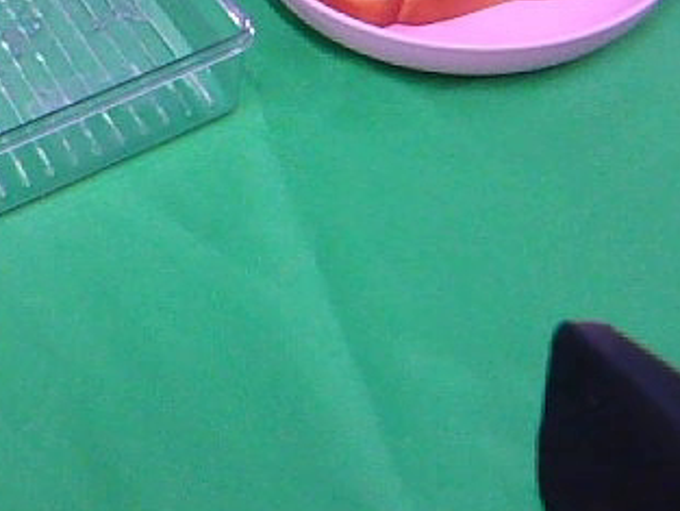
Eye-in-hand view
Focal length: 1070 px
Please determine whether the point at x=576, y=29 is closer to the camera than the point at x=216, y=231. (Y/N)

N

Please determine whether the point at x=674, y=57 is closer to the camera than the point at x=561, y=296. (Y/N)

N

Please determine whether the point at x=596, y=64 is closer to the camera than the point at x=515, y=318. (Y/N)

N

Report the depth value at the point at x=29, y=85. (in inches)

about 18.2 inches

Please estimate how far the point at x=596, y=64 lies from the point at x=216, y=231. (in inches)

about 7.5 inches

Quick check: how far is the point at x=576, y=29 from the point at x=29, y=85 (inches)?

about 9.8 inches

need distance the point at x=561, y=296 to the point at x=674, y=57
(in inches)

about 5.6 inches

